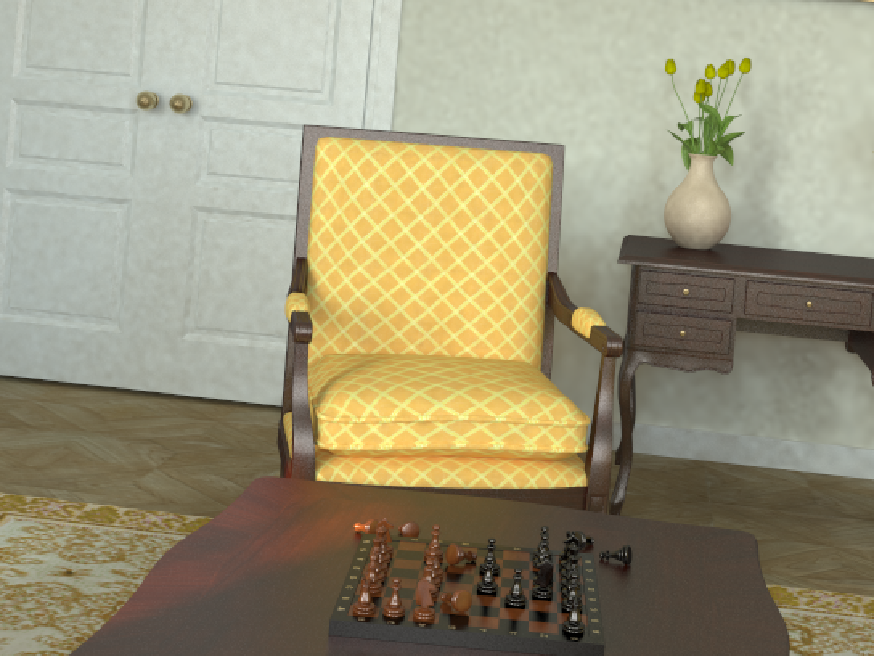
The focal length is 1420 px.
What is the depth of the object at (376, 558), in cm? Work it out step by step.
Opposite edges: (385, 526), (369, 590)
Real span ≈ 9.3 cm
Span in the image = √((385 - 369)² + (590 - 526)²) = 66 px
Distance = focal length · real span / span in the image = 1420 · 9.3 / 66 = 200.1 cm
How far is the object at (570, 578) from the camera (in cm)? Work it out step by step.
Opposite edges: (568, 550), (571, 595)
Real span ≈ 6.4 cm
Span in the image = √((571 - 568)² + (595 - 550)²) = 45 px
Distance = focal length · real span / span in the image = 1420 · 6.4 / 45 = 202.0 cm
